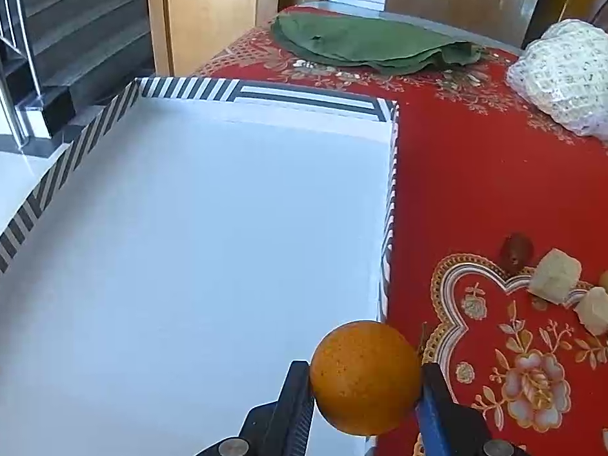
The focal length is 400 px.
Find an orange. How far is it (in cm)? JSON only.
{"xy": [366, 373], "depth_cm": 10.1}
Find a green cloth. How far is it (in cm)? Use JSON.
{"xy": [387, 47], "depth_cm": 39.2}
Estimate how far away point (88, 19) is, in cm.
152.8
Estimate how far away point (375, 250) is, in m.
0.235
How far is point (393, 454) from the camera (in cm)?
17.0
